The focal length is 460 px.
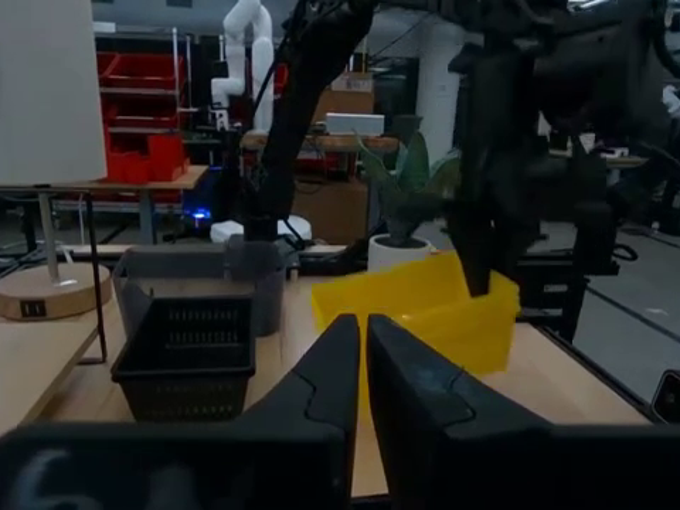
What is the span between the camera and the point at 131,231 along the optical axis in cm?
335.4

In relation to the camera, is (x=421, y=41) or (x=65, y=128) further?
(x=421, y=41)

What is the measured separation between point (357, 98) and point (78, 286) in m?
2.023

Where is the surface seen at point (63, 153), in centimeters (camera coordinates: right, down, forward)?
(-33.6, -12.3, 54.3)

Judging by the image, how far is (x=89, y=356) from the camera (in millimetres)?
503

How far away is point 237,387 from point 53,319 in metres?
0.353

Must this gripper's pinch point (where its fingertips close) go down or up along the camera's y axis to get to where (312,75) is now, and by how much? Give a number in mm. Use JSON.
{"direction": "up", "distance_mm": 242}

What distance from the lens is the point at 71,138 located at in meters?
0.546

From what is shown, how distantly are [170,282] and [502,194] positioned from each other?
525 millimetres

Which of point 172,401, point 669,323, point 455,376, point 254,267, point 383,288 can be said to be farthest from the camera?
point 669,323

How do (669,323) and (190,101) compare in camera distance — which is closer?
(669,323)

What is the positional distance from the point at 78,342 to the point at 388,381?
1.499ft

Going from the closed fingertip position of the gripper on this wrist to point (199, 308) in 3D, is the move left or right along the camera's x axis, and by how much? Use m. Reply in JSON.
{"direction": "left", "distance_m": 0.162}

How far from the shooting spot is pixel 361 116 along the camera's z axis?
87.74 inches

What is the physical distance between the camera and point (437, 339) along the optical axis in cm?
36.8

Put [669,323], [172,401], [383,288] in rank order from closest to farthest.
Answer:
[172,401], [383,288], [669,323]

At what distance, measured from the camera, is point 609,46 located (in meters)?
0.288

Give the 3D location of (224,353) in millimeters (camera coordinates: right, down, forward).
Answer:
(-127, 108, 497)

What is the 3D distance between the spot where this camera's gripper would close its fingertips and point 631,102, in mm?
280

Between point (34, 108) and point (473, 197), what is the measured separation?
1.618 ft

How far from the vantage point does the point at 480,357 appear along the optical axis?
1.257 feet

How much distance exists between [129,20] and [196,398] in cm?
405.9

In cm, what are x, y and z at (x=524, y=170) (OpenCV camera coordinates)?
(13.5, -6.2, 34.0)

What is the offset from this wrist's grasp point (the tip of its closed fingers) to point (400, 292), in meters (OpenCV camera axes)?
(0.054, 0.019, 0.364)

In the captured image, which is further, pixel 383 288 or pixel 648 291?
pixel 648 291

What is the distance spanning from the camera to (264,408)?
62 mm

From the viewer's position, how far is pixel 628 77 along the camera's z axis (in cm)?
28.7
